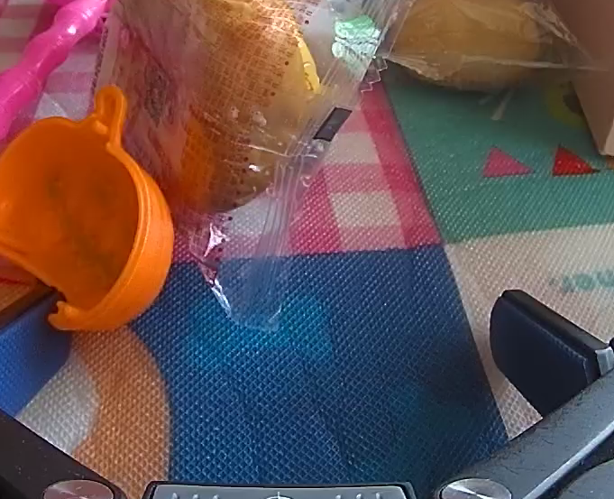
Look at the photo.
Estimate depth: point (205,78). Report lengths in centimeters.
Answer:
About 13.7 cm
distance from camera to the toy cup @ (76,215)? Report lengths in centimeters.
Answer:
About 15.1 cm
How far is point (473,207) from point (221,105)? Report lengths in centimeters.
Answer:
About 8.8 cm
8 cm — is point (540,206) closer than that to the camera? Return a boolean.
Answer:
False
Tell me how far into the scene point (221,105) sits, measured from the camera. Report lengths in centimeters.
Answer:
About 13.6 cm
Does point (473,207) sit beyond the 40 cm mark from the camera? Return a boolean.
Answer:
False
